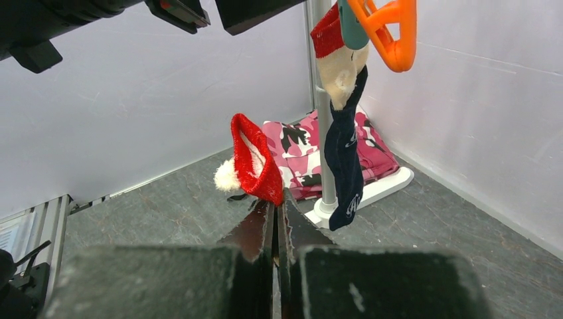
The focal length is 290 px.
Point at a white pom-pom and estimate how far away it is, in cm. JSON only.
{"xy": [228, 183], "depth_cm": 13.1}
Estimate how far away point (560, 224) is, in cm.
42.7
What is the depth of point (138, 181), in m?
0.771
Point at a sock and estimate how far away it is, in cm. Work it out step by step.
Pixel: (340, 144)
Edge pixels: (325, 147), (356, 149)
Size in the image = √((356 - 325)² + (149 - 147)²) = 31 px
Real size ≈ 2.7 cm
Distance from the camera = focal length × real size / size in the image = 290 × 2.7 / 31 = 25.3 cm
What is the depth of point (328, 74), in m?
0.204
